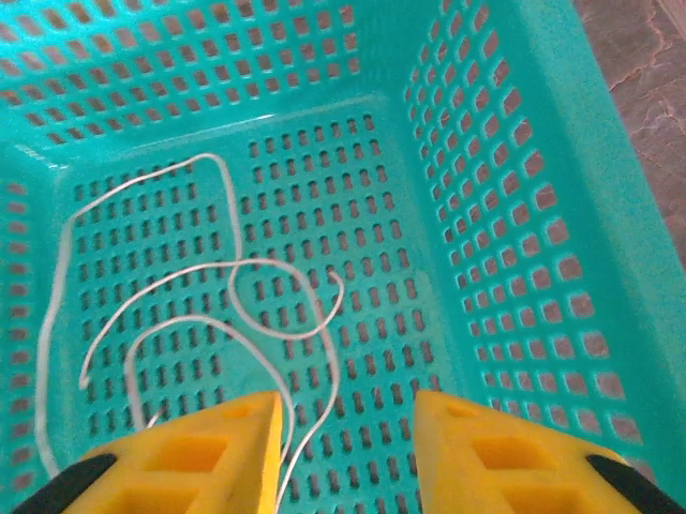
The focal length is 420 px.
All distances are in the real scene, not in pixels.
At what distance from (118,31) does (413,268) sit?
164mm

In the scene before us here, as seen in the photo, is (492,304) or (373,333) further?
(373,333)

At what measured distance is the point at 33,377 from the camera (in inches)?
7.61

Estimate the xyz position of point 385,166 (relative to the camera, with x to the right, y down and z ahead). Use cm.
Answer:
(1.9, -4.4, 21.4)

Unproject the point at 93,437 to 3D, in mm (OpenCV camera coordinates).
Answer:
(-120, 87, 196)

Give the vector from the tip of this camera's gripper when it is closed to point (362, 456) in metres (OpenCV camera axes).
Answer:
(0.007, 0.055, 0.092)

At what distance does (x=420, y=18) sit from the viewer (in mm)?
167

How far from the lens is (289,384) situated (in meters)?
0.194

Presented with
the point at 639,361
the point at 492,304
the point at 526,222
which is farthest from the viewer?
the point at 492,304

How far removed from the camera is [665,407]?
0.305ft

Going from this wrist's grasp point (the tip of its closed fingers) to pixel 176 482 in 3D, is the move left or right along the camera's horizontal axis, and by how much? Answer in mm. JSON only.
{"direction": "left", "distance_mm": 24}

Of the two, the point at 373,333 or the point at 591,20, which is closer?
the point at 373,333

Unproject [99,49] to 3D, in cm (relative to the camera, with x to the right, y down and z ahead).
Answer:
(-10.7, -8.8, 17.8)

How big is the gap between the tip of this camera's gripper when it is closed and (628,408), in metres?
0.070

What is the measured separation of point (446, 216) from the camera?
18.5 cm

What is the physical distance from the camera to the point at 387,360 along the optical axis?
19.4cm

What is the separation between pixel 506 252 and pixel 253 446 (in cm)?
11.2

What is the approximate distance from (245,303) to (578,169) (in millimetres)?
153

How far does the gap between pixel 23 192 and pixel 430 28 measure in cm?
20.9

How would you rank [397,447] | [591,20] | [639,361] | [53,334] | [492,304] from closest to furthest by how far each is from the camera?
[639,361], [492,304], [397,447], [53,334], [591,20]

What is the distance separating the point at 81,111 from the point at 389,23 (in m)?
0.153

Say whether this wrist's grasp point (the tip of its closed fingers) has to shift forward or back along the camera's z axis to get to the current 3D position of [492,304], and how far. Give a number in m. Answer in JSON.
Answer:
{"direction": "forward", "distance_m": 0.067}

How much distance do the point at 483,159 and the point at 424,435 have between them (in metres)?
0.100

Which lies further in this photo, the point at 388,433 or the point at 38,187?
the point at 38,187

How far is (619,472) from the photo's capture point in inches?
2.35

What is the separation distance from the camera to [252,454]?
6.8 centimetres

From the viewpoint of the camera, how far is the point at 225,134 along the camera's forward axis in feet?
0.735
